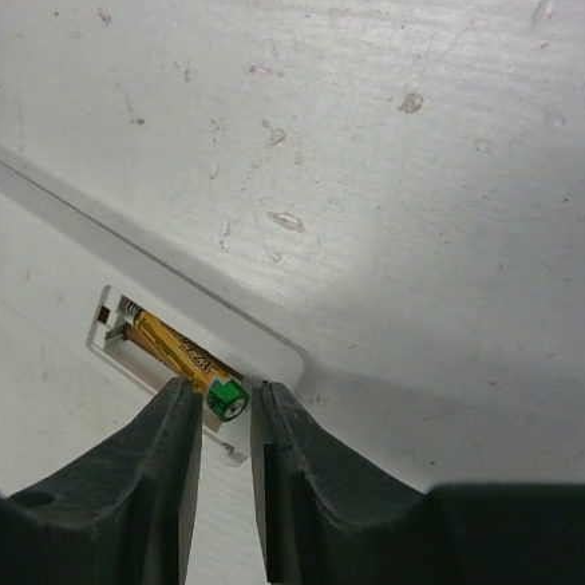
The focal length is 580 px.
How far ahead of your fingertips is the yellow-gold battery, counting only the way the gripper faces, in m? Roughly is fine. Leave out the unit.
0.02

Is the yellow-gold battery rightward of where the gripper currently is? Return a boolean.
False

